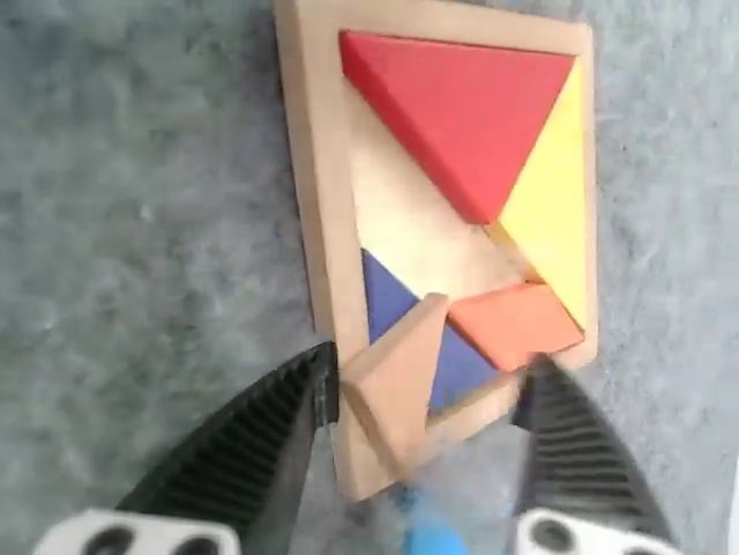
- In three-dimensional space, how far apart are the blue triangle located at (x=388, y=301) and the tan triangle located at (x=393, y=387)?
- Estimated: 2.1 cm.
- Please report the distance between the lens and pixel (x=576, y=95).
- That's 17.5 cm.
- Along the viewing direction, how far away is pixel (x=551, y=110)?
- Close to 16.6 cm.
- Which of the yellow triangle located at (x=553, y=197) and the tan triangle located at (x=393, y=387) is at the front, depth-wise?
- The tan triangle is in front.
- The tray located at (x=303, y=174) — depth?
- Estimated at 11.5 cm.
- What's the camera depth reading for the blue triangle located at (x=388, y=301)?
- Looks like 13.0 cm.
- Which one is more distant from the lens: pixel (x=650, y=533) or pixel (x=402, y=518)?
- Probably pixel (x=402, y=518).
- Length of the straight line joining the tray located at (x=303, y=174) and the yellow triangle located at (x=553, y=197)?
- It's about 9.4 cm.
